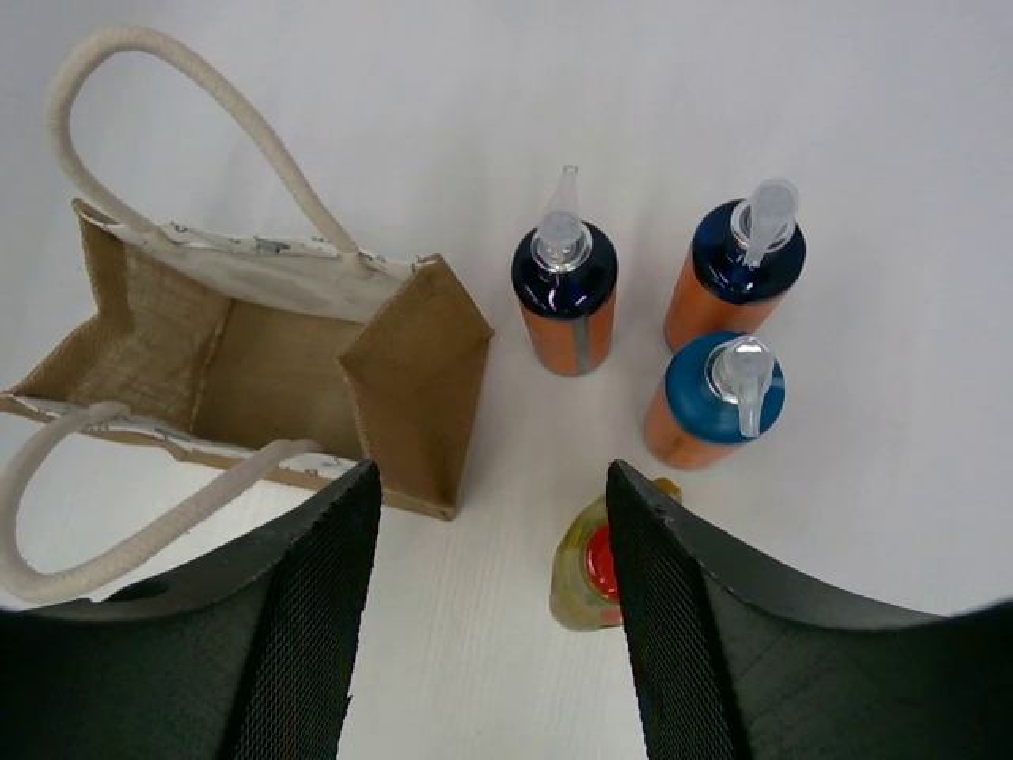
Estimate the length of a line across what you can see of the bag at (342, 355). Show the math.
Real size ≈ 23.2 cm
Edges: (95, 315), (479, 378)
Apparent size = sqrt((479 - 95)^2 + (378 - 315)^2) = 389 px
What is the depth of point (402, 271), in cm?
31.4
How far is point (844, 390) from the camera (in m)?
0.415
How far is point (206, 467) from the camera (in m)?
0.460
